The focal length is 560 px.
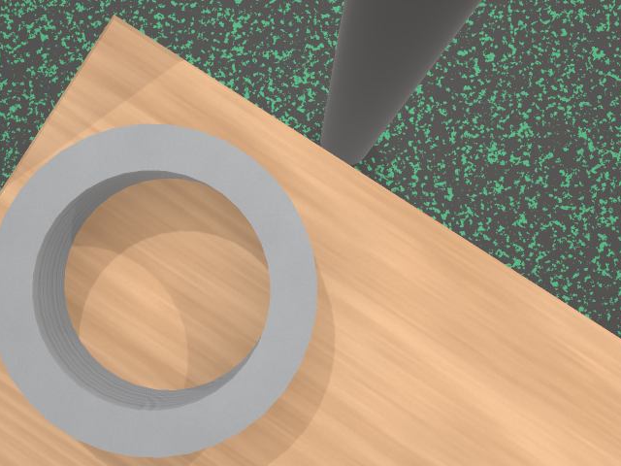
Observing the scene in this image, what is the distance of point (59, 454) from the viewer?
0.20 metres

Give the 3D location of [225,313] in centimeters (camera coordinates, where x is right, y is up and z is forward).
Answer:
(-3.0, -2.9, 19.9)

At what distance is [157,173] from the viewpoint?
0.18m

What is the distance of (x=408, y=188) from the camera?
101.3 cm

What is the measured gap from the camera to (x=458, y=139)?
3.331 ft

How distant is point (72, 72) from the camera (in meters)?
1.01

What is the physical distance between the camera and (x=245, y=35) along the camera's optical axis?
1012 mm

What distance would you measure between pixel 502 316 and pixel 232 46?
3.004ft

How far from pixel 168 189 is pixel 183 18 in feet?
2.99

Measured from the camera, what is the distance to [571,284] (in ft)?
3.33

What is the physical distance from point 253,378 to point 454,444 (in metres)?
0.08

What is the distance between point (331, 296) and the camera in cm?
20.0

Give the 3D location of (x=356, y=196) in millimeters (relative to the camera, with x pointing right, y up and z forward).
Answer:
(16, 13, 200)

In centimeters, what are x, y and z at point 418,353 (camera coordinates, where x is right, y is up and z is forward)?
(3.8, -4.3, 20.0)

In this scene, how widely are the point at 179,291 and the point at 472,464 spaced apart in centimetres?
12.0

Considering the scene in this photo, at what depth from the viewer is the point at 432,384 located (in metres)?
0.20

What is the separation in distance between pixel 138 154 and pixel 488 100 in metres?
0.94

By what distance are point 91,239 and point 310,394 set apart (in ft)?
0.32
